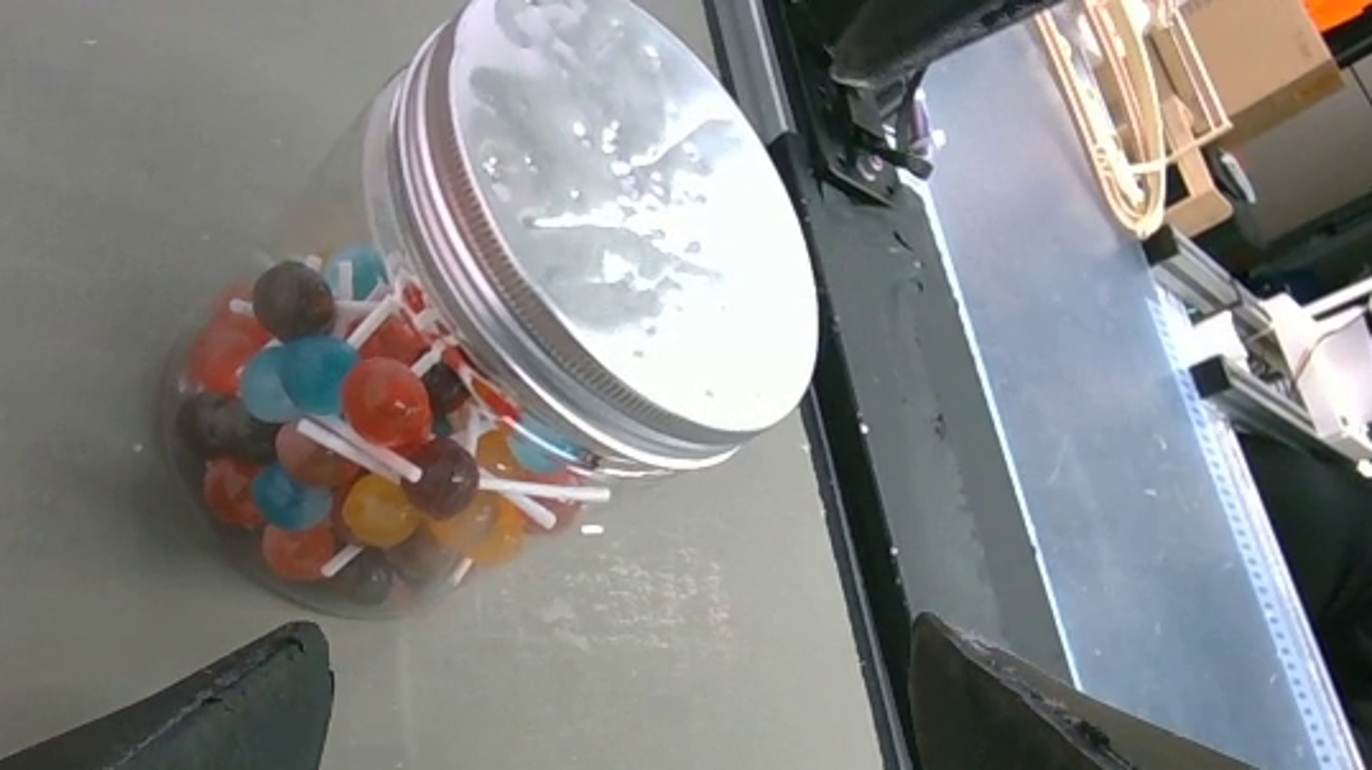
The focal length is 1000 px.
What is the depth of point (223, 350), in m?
0.20
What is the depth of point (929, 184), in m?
0.55
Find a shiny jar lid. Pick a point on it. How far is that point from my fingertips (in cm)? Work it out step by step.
Where the fingertips would meet: pixel (616, 645), depth ≈ 14.9 cm
Shiny jar lid: pixel (600, 223), depth ≈ 15.2 cm
Forward = object depth - fingertip depth = 15.2 - 14.9 = 0.3 cm
Right of the fingertips ≈ -0.2 cm
Down from the fingertips ≈ -6.4 cm
Straight-line distance = sqrt(forward^2 + right^2 + down^2) = sqrt(0.3^2 + (-0.2)^2 + (-6.4)^2) = 6.4 cm
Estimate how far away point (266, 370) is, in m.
0.18
